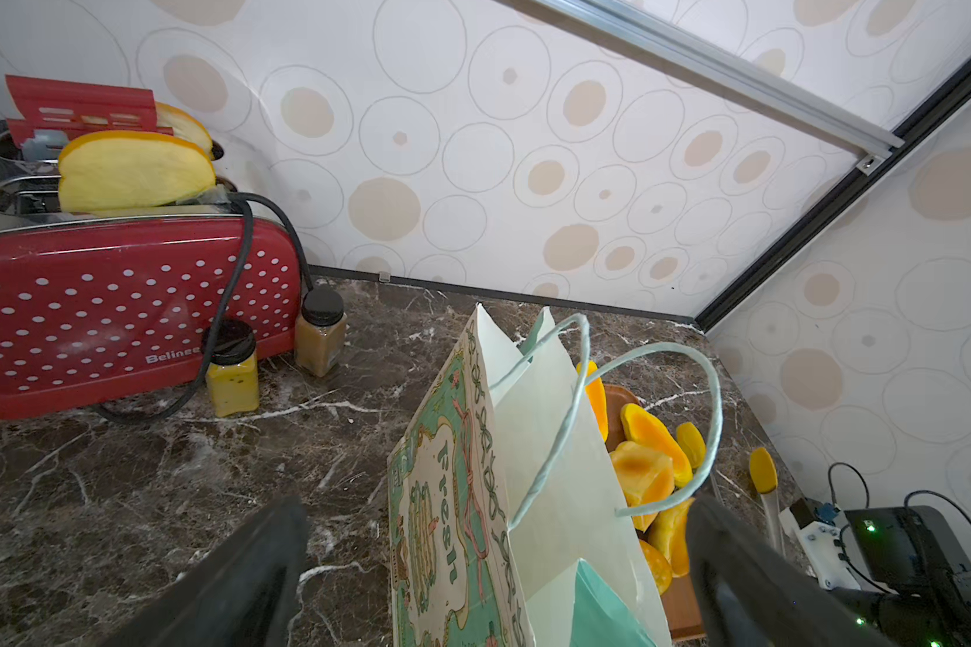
Prompt: Side offset from my fingertips to the red dotted toaster?
Response: 326 mm to the left

Prompt: how far forward along the approach axis is the red dotted toaster relative to the finger tips
Response: 211 mm

